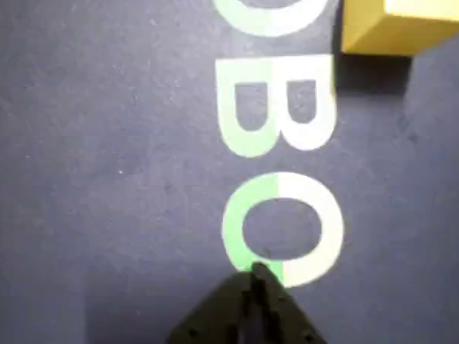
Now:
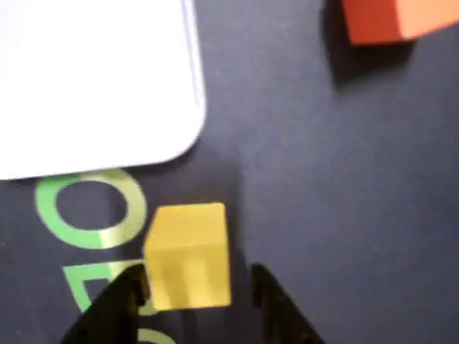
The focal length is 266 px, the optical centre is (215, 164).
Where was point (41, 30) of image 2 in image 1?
out of view
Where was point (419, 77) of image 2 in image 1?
out of view
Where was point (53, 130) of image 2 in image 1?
out of view
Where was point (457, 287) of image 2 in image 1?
out of view
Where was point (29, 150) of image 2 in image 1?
out of view
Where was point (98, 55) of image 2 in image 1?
out of view
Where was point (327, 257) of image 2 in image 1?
out of view
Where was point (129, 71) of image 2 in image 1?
out of view
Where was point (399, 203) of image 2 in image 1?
out of view
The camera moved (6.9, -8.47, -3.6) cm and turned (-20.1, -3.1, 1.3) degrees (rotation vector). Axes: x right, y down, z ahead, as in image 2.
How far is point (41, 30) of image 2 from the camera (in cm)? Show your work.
Same point in image 1: out of view, so can't triangulate
Depth by eye ≈ 6.5 cm
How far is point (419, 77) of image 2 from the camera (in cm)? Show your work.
Same point in image 1: out of view, so can't triangulate
Depth by eye ≈ 7.3 cm
